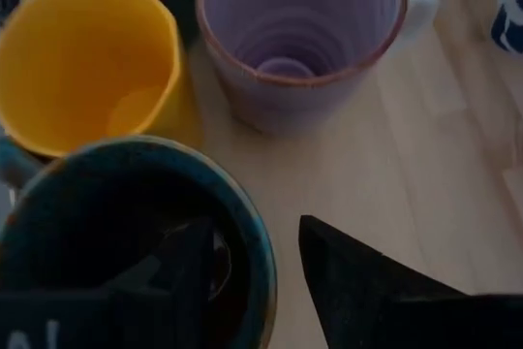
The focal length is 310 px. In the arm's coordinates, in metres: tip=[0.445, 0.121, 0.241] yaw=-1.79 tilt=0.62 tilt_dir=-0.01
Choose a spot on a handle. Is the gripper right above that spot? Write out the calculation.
Handle: at (13, 164)
Where the gripper would land: (271, 244)
Offset right in the image ~ -0.102 m
Offset up in the image ~ 0.029 m
Image right, in the arm's axes = (cos(yaw), sin(yaw)) = (cos(-1.79), sin(-1.79)) = (-0.217, -0.976)
Image up, in the arm's axes = (-sin(yaw), cos(yaw)) = (0.976, -0.217)
Move = offset right * image right + offset up * image up = -0.102 * (-0.217, -0.976) + 0.029 * (0.976, -0.217) = (0.050, 0.093) m
Goal = tip + move = (0.445, 0.121) + (0.050, 0.093) = (0.495, 0.214) m
Length of the move = sqrt(0.050**2 + 0.093**2) = 0.106 m
Lined up (within 0.02 m)? 0.106 >= 0.02, so no
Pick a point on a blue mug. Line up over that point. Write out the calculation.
Blue mug: at (136, 177)
Where the gripper would land: (271, 244)
Offset right in the image ~ -0.051 m
Offset up in the image ~ 0.023 m
Image right, in the arm's axes = (cos(yaw), sin(yaw)) = (cos(-1.79), sin(-1.79)) = (-0.217, -0.976)
Image up, in the arm's axes = (-sin(yaw), cos(yaw)) = (0.976, -0.217)
Move = offset right * image right + offset up * image up = -0.051 * (-0.217, -0.976) + 0.023 * (0.976, -0.217) = (0.034, 0.045) m
Goal = tip + move = (0.445, 0.121) + (0.034, 0.045) = (0.479, 0.166) m
Length of the move = sqrt(0.034**2 + 0.045**2) = 0.056 m
Lined up before moving (within 0.02 m)? 0.056 >= 0.02, so no
